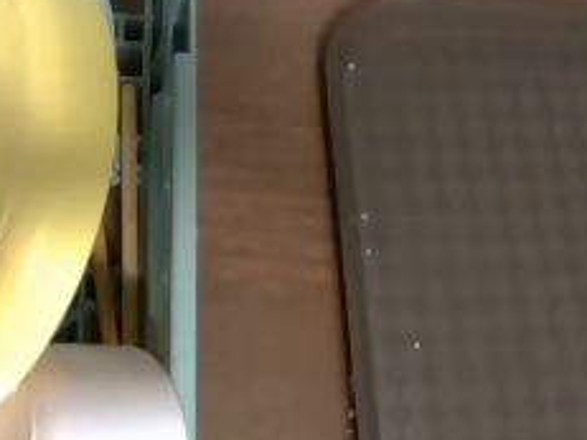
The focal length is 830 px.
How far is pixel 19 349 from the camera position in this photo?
0.24m

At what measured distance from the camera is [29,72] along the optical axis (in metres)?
0.25

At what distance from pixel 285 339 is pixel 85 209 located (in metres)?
0.18

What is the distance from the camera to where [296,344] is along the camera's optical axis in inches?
16.04

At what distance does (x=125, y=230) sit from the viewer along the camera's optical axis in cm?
38.6

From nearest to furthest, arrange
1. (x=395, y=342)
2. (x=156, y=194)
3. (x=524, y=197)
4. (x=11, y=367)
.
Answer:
(x=11, y=367) → (x=156, y=194) → (x=395, y=342) → (x=524, y=197)

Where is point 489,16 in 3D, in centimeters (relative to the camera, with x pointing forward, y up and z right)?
(48.5, 11.8, 11.2)

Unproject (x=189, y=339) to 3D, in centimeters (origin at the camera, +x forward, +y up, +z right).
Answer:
(29.6, -4.3, -3.8)

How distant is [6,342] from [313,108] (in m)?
0.25

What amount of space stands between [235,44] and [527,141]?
170 millimetres

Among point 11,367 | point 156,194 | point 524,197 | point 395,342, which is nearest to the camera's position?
point 11,367

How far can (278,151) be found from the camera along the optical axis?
1.423 ft

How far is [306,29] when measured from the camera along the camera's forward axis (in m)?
0.46

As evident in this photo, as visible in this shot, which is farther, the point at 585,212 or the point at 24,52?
the point at 585,212

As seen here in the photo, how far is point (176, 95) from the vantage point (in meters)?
0.32

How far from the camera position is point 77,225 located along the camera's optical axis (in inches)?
9.45

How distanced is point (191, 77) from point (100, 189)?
0.10 m

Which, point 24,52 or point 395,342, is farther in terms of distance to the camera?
point 395,342

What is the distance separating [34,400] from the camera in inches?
10.28

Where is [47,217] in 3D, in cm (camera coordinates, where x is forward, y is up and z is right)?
(23.7, 0.1, -7.2)

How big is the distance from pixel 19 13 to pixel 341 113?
0.723ft
